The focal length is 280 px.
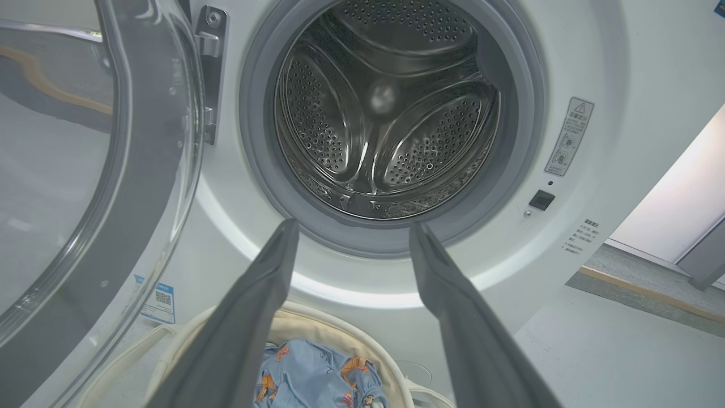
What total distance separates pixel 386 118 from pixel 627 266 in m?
1.410

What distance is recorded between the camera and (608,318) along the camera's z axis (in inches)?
40.69

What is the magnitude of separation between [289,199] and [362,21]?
1.193 feet

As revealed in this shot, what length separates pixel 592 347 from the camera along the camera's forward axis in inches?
34.01

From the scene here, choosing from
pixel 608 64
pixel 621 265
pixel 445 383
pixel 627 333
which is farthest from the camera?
pixel 621 265

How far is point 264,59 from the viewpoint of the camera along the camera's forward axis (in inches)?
10.79

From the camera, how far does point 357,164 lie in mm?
691

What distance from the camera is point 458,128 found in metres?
0.598

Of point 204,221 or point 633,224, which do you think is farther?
point 633,224

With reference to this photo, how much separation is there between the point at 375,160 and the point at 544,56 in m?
0.438

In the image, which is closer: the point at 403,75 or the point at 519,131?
the point at 519,131

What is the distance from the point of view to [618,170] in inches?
11.17

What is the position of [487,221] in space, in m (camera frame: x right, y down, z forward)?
(0.161, 0.032, 0.350)

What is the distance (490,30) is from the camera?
244 millimetres

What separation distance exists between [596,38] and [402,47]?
0.345m

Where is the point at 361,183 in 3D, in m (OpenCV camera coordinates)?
(0.003, -0.033, 0.702)

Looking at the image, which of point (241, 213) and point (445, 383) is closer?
point (241, 213)

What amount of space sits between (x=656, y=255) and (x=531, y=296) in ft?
5.381

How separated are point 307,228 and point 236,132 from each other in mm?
144

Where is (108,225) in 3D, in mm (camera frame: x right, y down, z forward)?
(-195, 22, 212)

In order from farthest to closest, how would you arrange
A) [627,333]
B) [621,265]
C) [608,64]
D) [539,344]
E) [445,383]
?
[621,265]
[627,333]
[539,344]
[445,383]
[608,64]

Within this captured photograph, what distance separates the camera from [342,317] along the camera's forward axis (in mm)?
425

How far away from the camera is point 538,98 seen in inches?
10.65
